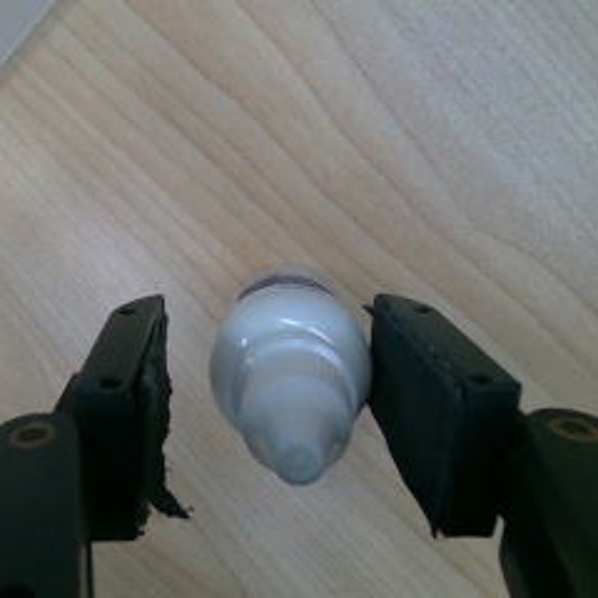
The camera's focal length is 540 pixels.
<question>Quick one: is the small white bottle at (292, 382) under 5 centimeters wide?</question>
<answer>yep</answer>
